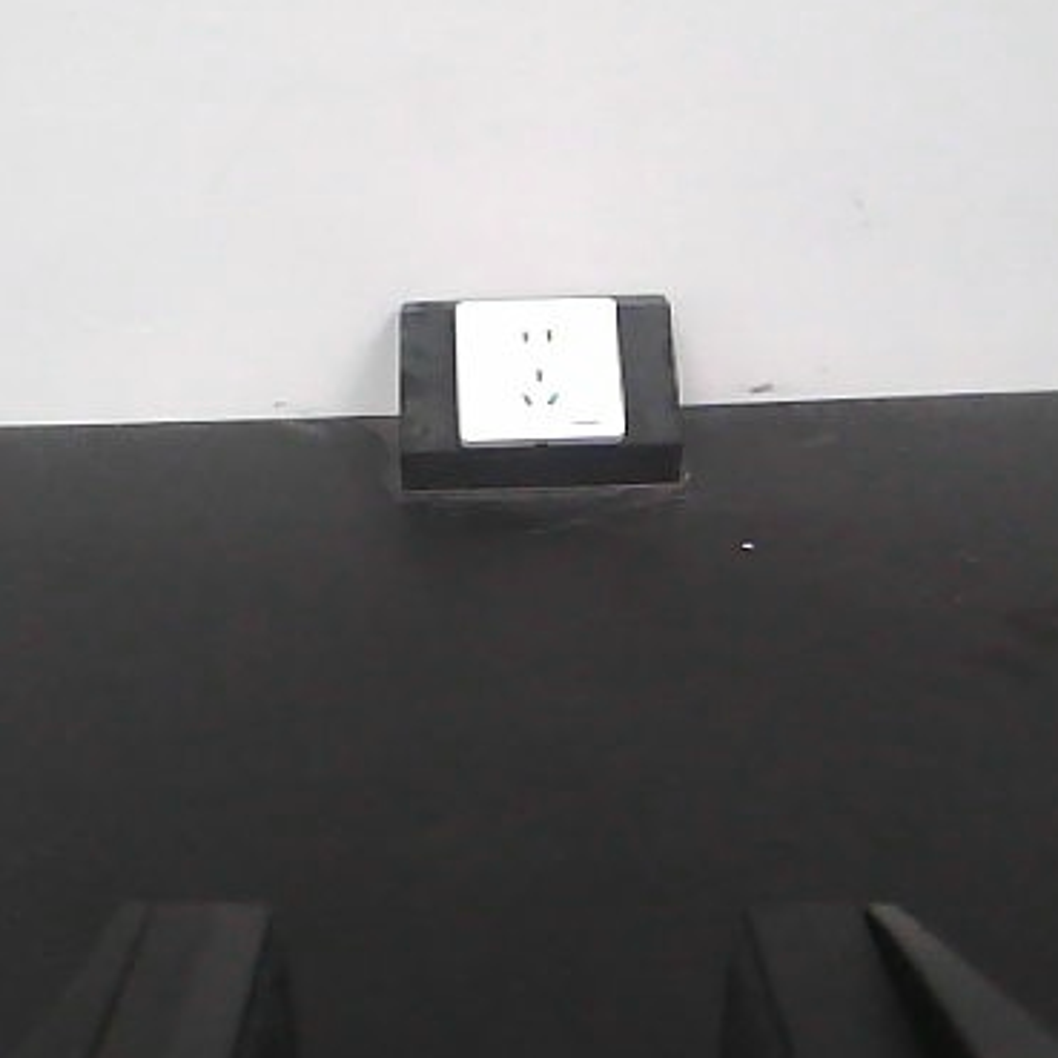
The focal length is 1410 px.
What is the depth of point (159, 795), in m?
0.548
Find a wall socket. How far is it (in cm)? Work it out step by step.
Location: (537, 359)
Edge pixels: (457, 372), (620, 372)
Apparent size = 620 - 457 = 163 px
Actual size ~ 8.5 cm
Depth = focal length * actual size / apparent size = 1410 * 8.5 / 163 = 73.5 cm
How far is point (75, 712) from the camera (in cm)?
59.2
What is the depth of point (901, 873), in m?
0.505
